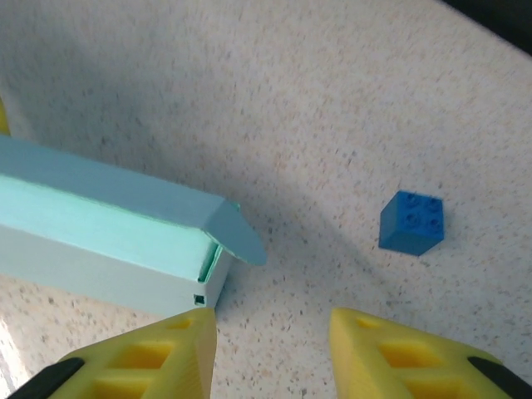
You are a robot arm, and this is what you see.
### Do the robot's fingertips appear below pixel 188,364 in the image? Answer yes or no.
no

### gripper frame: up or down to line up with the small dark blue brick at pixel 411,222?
down

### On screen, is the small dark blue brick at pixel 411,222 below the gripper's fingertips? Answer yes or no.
no

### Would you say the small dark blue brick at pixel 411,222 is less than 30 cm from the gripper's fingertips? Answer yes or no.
yes

